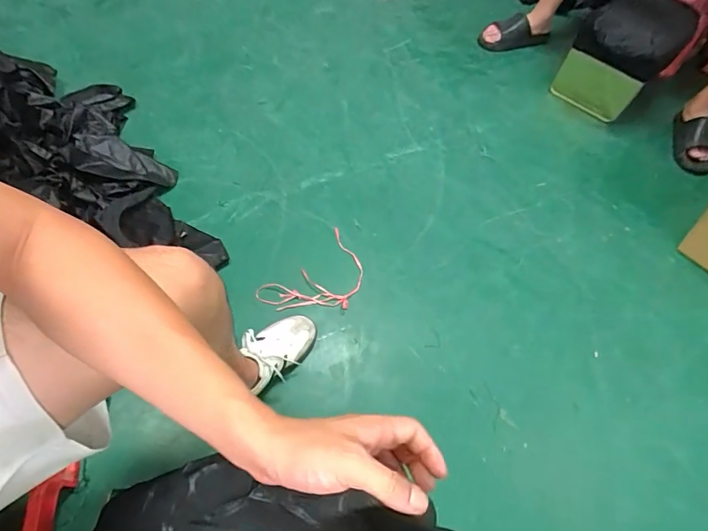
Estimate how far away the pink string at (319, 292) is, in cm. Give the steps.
Opposite edges: (257, 301), (340, 235)
True size ≈ 24.8 cm
Apparent size = sqrt((340 - 257)^2 + (301 - 235)^2) = 106 px
Focal length ≈ 440 px
Depth = focal length * true size / apparent size = 440 * 24.8 / 106 = 102.9 cm
